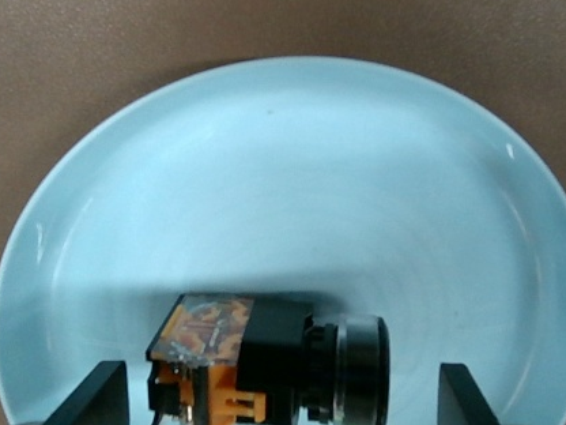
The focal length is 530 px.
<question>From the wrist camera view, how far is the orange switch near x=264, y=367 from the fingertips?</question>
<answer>It measures 0.024 meters.</answer>
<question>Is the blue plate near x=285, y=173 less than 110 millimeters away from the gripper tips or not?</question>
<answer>Yes.</answer>
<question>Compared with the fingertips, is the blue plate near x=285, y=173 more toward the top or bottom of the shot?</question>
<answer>The blue plate near x=285, y=173 is closer to the top edge than the fingertips.</answer>
